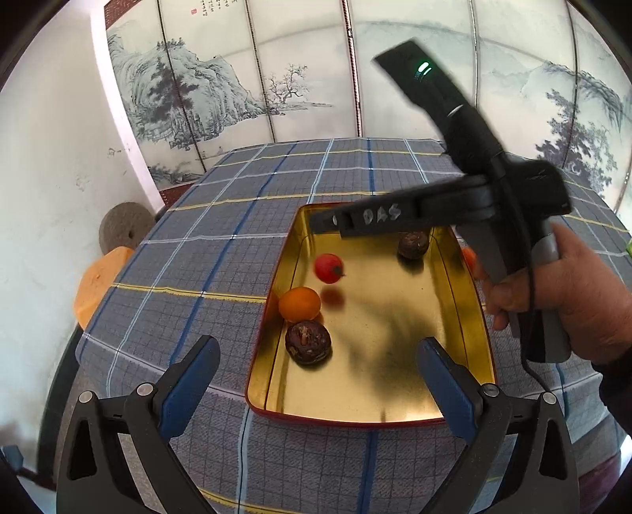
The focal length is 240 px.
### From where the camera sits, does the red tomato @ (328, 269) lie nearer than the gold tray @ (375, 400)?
no

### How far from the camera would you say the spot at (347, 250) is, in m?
0.296 m

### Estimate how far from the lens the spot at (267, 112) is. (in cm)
102.4 cm

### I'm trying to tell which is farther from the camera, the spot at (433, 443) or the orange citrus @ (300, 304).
the orange citrus @ (300, 304)

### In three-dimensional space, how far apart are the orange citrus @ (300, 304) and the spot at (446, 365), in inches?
5.8 in

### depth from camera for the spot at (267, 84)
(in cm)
90.2 cm

